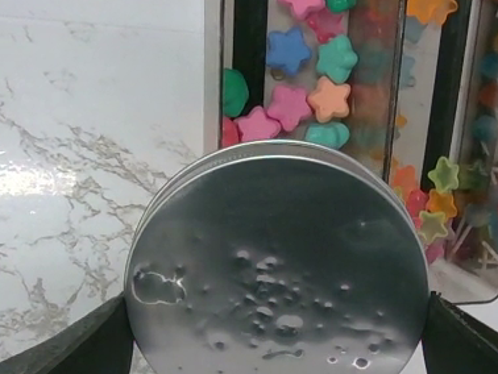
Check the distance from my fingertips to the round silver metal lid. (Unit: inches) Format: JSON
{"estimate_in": 0.7}
